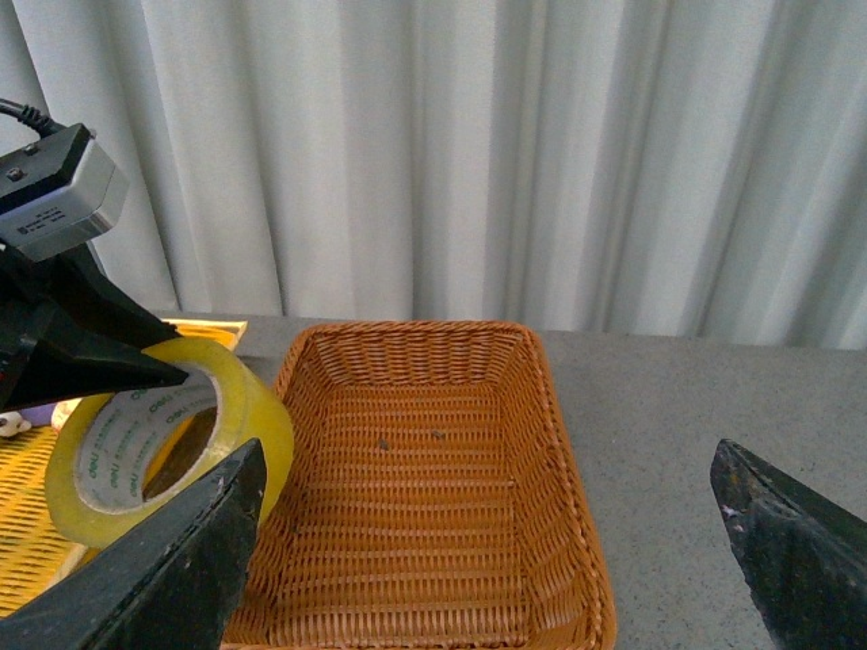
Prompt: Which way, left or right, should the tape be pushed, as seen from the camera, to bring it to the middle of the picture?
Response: right

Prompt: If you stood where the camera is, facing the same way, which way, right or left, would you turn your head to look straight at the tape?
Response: left

